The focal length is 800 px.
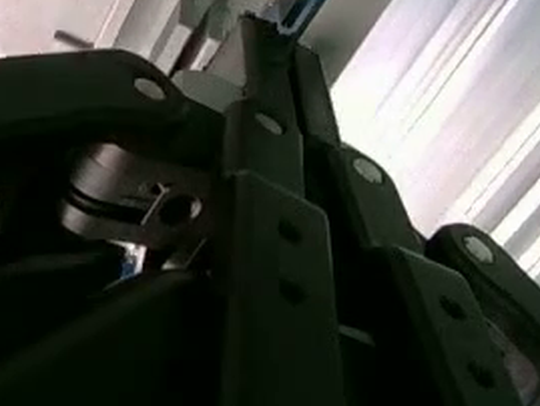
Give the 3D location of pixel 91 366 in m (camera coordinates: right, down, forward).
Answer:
(-0.016, 0.015, 0.073)

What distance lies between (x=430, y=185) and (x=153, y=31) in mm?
120

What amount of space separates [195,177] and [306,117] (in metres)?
0.029

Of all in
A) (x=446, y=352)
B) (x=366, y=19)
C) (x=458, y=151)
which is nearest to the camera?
(x=446, y=352)

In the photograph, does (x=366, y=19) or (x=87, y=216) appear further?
(x=366, y=19)

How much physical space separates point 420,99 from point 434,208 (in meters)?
0.049

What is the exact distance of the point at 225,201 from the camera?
0.320ft

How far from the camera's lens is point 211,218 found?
3.83 inches

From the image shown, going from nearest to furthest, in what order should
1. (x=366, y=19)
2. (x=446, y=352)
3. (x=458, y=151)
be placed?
(x=446, y=352) < (x=366, y=19) < (x=458, y=151)

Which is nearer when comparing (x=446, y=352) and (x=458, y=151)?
(x=446, y=352)

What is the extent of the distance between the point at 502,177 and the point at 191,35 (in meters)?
0.132

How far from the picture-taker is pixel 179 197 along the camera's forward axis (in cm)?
11.4

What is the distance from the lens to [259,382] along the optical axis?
0.240 ft

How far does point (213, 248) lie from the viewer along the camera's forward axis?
0.093 metres

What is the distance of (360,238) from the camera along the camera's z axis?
11.2 cm

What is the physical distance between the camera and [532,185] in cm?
30.3

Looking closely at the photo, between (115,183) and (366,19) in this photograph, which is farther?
(366,19)

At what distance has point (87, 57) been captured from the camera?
11.1 centimetres

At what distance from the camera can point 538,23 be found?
262 mm

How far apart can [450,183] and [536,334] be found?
0.631 ft

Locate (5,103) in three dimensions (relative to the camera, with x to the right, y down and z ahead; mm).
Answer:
(-32, -12, 93)

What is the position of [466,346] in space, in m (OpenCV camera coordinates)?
(0.022, 0.016, 0.093)

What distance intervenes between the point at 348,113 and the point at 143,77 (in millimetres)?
173
